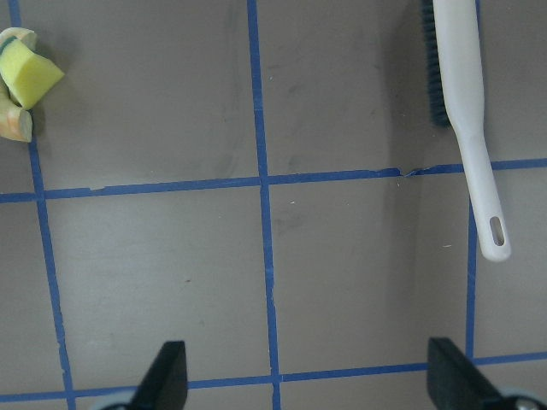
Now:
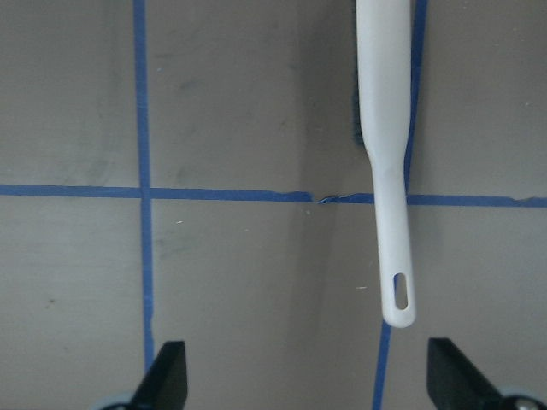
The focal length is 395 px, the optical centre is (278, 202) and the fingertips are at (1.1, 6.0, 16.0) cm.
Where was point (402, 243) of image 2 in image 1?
[493, 193]
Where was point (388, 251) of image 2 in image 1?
[482, 200]
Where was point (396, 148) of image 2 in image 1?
[477, 119]
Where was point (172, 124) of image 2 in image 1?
[283, 121]
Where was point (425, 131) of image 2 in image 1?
[488, 109]
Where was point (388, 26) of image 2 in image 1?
[462, 25]
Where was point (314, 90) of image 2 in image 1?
[396, 84]
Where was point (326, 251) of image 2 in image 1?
[415, 217]
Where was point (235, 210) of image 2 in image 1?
[338, 188]
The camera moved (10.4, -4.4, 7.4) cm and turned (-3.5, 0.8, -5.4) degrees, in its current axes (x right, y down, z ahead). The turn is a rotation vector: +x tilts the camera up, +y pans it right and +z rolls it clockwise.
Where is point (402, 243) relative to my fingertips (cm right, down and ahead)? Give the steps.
Same point in image 1: (493, 193)
Lens distortion: small
Without the rotation = (493, 193) rotated by (3.5, -0.8, 5.4) degrees = (487, 189)
Parallax in x = 487 − 402 = 85 px
Pixels from centre = 487 − 278 = 209 px
Depth = (focal length × move right − pixels from centre × move ahead) / parallax = (395 × 10.4 − 209 × 7.4) / 85 = (4108 − 1546.6) / 85 = 2561.4 / 85 = 30.1 cm
Right of the camera = (x − centre x) × depth / focal length = (402 − 278) × 30.1 / 395 = 9.4 cm
Down from the camera = (y − centre y) × depth / focal length = (243 − 202) × 30.1 / 395 = 3.1 cm
From the fingertips = (right, down, depth) − fingertips = (9.4, 3.1, 30.1) − (1.1, 6.0, 16.0) = (8.3, -2.9, 14.1) cm
Between the fingers? no
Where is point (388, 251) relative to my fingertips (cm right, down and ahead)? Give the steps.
Same point in image 1: (482, 200)
Lens distortion: small
Without the rotation = (482, 200) rotated by (3.5, -0.8, 5.4) degrees = (476, 195)
Parallax in x = 476 − 388 = 88 px
Pixels from centre = 476 − 278 = 198 px
Depth = (focal length × move right − pixels from centre × move ahead) / parallax = (395 × 10.4 − 198 × 7.4) / 88 = (4108 − 1465.2) / 88 = 2642.8 / 88 = 30.0 cm
Right of the camera = (x − centre x) × depth / focal length = (388 − 278) × 30.0 / 395 = 8.4 cm
Down from the camera = (y − centre y) × depth / focal length = (251 − 202) × 30.0 / 395 = 3.7 cm
From the fingertips = (right, down, depth) − fingertips = (8.4, 3.7, 30.0) − (1.1, 6.0, 16.0) = (7.3, -2.3, 14.0) cm
Between the fingers? no
